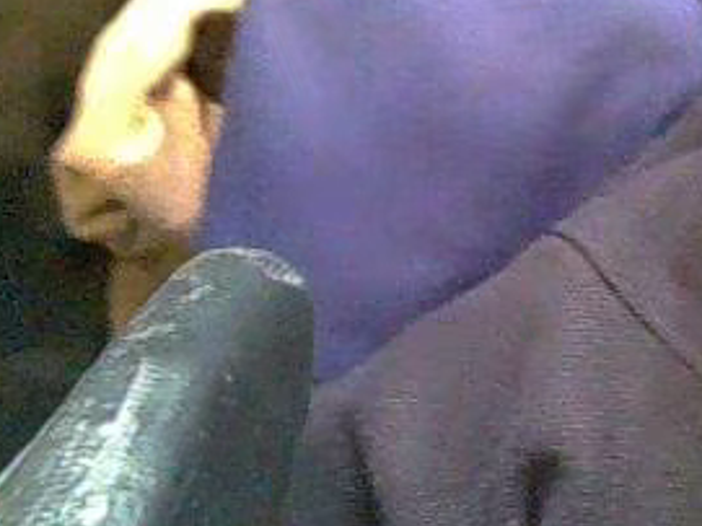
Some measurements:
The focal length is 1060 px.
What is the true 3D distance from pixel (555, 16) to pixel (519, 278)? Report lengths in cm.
4.6
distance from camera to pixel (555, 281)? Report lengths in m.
0.156
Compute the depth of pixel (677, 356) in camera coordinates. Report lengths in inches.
5.3
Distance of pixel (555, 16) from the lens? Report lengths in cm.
17.5
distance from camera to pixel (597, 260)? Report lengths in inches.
6.0
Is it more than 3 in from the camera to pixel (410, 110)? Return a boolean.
true
